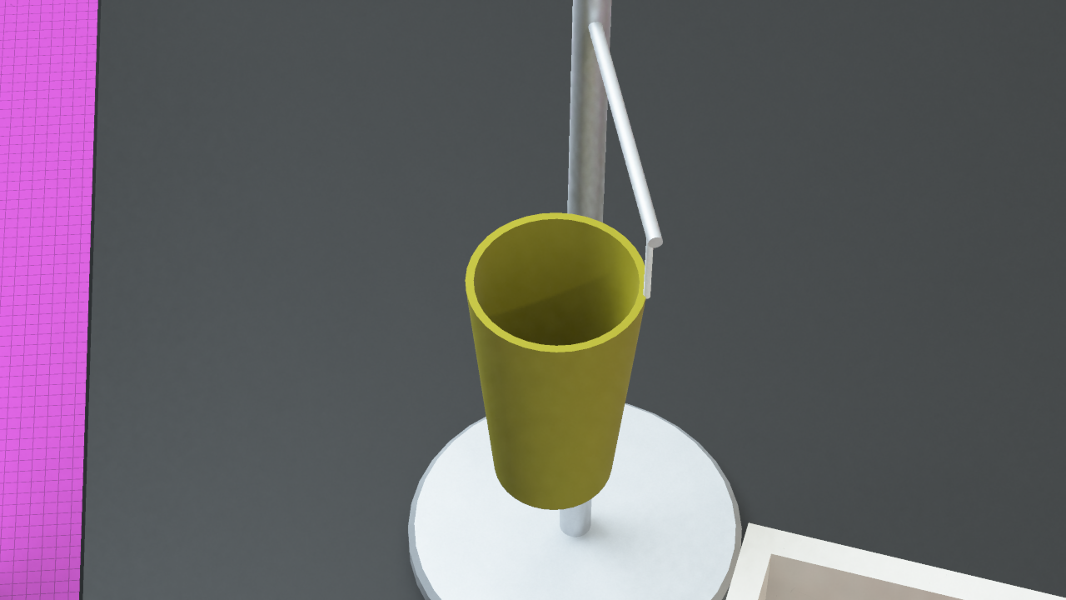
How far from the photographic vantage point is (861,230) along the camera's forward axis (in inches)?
57.88

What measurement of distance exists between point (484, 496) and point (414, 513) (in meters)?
0.03

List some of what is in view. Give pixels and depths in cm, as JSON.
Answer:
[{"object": "cup", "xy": [550, 386], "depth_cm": 104.3}]

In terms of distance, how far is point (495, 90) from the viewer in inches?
60.26

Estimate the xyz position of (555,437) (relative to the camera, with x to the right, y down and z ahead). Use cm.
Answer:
(0.8, 5.0, 107.1)

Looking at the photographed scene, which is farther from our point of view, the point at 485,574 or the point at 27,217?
the point at 27,217

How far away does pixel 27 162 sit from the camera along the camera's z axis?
2.74m

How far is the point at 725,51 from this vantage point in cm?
155.1

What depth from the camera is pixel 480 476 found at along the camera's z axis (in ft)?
4.44

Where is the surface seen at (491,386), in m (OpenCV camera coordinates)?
(-0.015, 0.031, 1.064)

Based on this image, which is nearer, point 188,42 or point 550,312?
point 550,312

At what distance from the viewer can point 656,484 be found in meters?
1.35

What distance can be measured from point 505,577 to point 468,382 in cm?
12.4

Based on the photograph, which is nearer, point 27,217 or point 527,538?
point 527,538

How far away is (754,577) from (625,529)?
268 millimetres

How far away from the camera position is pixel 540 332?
1.10m

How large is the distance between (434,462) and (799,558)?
0.32 meters

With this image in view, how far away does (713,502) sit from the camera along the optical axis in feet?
4.41
